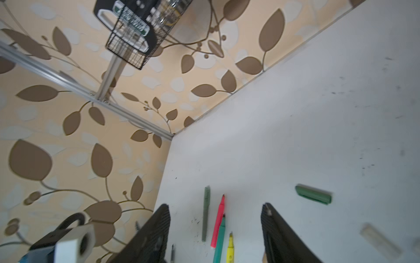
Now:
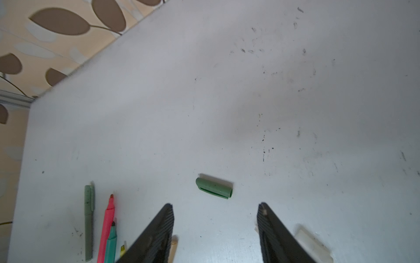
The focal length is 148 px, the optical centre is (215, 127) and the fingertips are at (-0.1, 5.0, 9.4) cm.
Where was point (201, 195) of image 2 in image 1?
[301, 200]
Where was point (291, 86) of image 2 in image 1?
[387, 115]
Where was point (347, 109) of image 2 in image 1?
out of view
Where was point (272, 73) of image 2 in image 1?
[364, 106]
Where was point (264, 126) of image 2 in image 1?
[361, 147]
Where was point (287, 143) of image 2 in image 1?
[390, 160]
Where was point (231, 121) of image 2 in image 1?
[325, 144]
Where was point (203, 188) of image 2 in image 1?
[303, 194]
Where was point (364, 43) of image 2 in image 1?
out of view
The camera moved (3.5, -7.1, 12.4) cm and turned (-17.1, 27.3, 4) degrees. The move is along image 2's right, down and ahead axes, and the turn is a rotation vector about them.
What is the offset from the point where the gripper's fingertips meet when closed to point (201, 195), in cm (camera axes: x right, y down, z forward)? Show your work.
Same point in image 1: (301, 200)
Lens distortion: small
Without the rotation = (301, 200) rotated by (17.1, -27.3, -4) degrees = (221, 142)
Parallax in y = 142 - 195 = -53 px
Pixels from centre = 142 - 127 = 15 px
Depth = (focal length × move down - pixels from centre × move ahead) / parallax = (148 × (-7.1) - 15 × 12.4) / (-53) = (-1050.8 - 186) / (-53) = -1236.8 / (-53) = 23.3 cm
Right of the camera ≈ -2.1 cm
Down from the camera ≈ 10.1 cm
From the fingertips = (right, down, depth) - fingertips = (-2.1, 10.1, 23.3) - (-0.1, 5.0, 9.4) = (-2.0, 5.1, 13.9) cm
If I closed now, would that point be between the fingertips? no
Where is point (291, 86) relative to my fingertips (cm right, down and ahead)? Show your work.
Same point in image 1: (387, 115)
Lens distortion: small, but non-square pixels can throw off triangulation
Depth by eye ≈ 21.1 cm
Right of the camera ≈ 10.8 cm
Down from the camera ≈ -5.5 cm
From the fingertips = (right, down, depth) - fingertips = (10.8, -5.5, 21.1) - (-0.1, 5.0, 9.4) = (10.9, -10.5, 11.7) cm
If I closed now, would that point be between the fingertips? no
